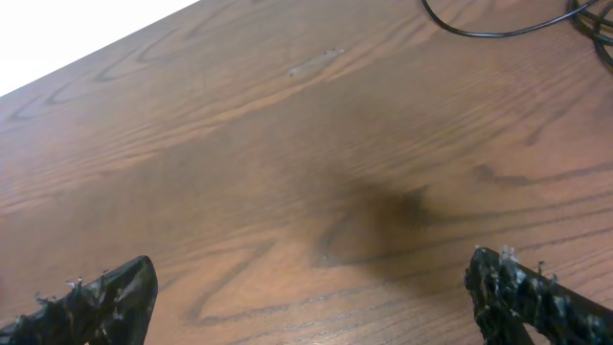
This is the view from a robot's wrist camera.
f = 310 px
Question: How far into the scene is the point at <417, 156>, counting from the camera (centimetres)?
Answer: 31.4 cm

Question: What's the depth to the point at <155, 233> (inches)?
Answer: 14.4 in

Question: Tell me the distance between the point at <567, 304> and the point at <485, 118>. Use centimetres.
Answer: 29.3 cm

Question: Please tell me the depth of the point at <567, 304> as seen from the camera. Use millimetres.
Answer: 62 mm

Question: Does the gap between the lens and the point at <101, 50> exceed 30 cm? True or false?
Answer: True

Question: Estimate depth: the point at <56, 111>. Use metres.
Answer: 0.567 m

